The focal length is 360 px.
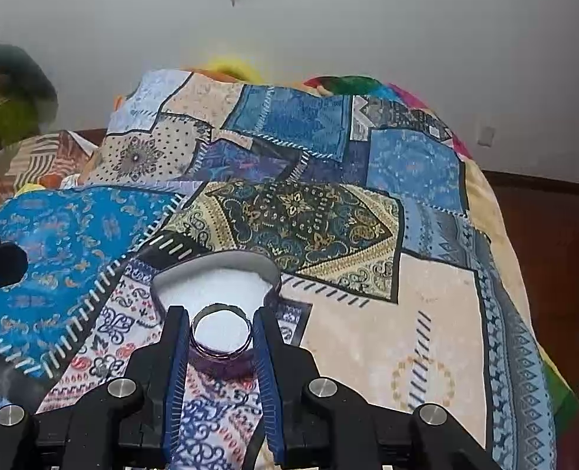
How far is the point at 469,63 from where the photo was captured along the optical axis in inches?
53.01

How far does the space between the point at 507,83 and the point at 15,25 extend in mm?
2395

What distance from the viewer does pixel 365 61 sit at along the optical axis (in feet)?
4.556

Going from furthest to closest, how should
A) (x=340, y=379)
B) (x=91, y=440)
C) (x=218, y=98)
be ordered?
(x=218, y=98), (x=340, y=379), (x=91, y=440)

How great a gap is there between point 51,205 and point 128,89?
1.328 meters

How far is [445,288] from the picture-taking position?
338 mm

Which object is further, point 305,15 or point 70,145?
point 305,15

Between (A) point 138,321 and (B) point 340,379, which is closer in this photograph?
(B) point 340,379

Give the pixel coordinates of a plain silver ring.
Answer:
[220,330]

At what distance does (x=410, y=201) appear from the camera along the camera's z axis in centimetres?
45.5

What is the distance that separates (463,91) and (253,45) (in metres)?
0.957

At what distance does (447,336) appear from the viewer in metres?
0.290

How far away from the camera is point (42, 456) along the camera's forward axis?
54 mm

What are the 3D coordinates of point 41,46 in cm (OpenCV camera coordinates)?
(-115.6, -93.7, 129.1)

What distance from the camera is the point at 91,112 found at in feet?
5.011

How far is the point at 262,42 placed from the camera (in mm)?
1350

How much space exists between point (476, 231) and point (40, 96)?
1.878 m

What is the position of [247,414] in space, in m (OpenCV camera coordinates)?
(-0.022, 0.111, 0.206)
